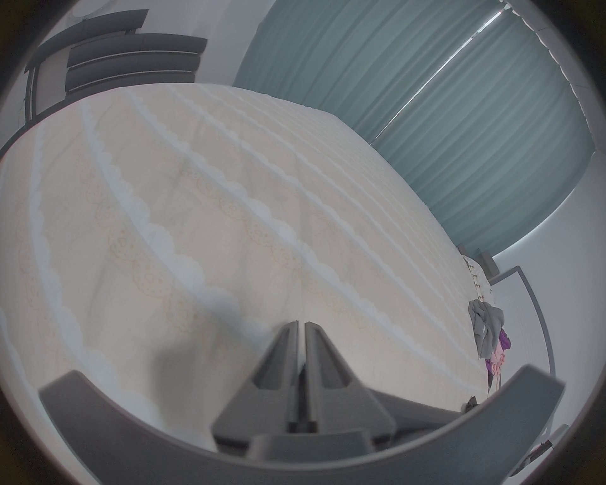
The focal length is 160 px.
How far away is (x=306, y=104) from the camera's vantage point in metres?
1.22

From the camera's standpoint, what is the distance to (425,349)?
0.556 ft

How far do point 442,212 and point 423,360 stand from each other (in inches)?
62.22

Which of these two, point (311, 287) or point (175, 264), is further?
point (311, 287)

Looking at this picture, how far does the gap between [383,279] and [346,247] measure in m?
0.07

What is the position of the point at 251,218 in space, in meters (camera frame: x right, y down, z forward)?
(-0.043, -0.021, 0.134)

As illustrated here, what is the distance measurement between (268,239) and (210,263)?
0.05 metres

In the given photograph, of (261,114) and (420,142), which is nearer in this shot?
(261,114)

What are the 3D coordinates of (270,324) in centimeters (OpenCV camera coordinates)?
(-2.1, 5.4, 9.9)

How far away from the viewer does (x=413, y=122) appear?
3.057 feet

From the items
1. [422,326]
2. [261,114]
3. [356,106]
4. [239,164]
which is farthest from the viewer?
[356,106]

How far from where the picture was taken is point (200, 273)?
0.09 meters

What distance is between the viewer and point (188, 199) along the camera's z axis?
11.0cm

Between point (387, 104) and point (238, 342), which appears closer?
point (238, 342)

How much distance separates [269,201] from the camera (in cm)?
15.5

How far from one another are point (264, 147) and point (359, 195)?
18.4 centimetres

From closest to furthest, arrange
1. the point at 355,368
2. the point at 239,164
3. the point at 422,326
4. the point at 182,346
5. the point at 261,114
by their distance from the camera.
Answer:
the point at 182,346 < the point at 355,368 < the point at 239,164 < the point at 422,326 < the point at 261,114

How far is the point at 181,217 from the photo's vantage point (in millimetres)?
100

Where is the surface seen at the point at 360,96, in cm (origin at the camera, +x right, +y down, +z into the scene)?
(46.9, -117.9, 100.4)

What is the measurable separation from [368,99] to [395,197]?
1.17 m

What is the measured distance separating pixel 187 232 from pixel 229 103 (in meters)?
0.31

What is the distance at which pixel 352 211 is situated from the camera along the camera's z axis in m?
0.24

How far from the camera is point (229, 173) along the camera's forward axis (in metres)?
0.15
